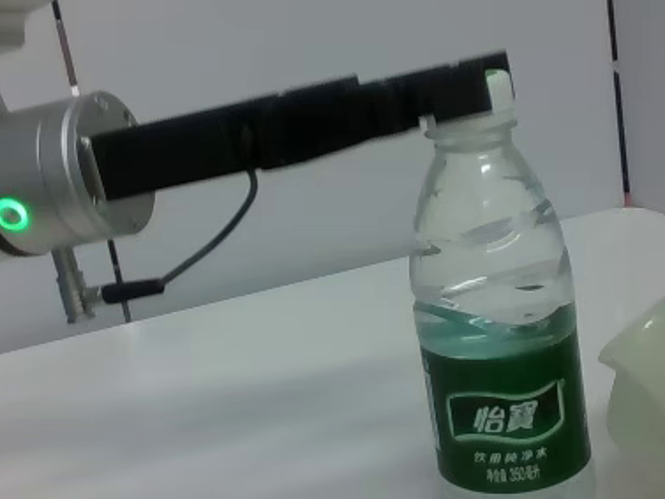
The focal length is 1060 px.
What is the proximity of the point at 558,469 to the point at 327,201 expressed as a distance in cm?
45.1

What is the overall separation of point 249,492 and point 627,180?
0.497 meters

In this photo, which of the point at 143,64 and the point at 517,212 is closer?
the point at 517,212

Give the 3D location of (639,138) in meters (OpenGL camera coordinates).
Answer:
(0.243, 0.088, -0.838)

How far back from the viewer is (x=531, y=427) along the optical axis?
384mm

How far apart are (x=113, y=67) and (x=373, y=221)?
225 millimetres

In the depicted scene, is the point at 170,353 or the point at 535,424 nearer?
the point at 535,424

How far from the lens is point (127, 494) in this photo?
513 mm

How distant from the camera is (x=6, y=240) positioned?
15.88 inches

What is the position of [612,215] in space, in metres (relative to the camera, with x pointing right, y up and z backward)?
(0.224, 0.027, -0.848)

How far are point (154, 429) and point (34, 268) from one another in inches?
9.64

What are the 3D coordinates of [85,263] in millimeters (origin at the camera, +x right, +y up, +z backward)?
(-180, -10, -787)

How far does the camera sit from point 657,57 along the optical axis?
79.1 centimetres

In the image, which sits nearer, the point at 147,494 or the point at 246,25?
the point at 147,494

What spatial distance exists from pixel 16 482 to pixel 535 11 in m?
0.515

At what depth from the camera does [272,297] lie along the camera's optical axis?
0.781m

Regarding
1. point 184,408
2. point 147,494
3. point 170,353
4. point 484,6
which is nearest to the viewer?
point 147,494

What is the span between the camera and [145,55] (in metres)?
0.763

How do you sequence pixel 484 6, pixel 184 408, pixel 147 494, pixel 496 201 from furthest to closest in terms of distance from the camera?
pixel 484 6 > pixel 184 408 > pixel 147 494 > pixel 496 201

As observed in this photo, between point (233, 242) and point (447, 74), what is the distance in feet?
1.499

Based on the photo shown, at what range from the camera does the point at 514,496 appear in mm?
393

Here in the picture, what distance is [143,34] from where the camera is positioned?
0.760 meters

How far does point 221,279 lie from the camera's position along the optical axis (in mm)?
813
